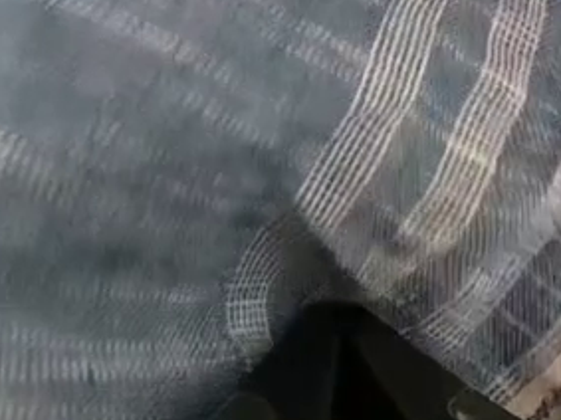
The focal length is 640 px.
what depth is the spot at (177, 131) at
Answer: about 10.0 centimetres
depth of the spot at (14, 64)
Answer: about 9.2 centimetres
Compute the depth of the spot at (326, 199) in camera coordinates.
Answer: about 10.8 centimetres
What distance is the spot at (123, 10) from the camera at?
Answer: about 9.8 centimetres
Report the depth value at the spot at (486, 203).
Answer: about 11.8 centimetres
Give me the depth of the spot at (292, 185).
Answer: about 10.7 centimetres
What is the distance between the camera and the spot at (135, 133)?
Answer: about 9.8 centimetres
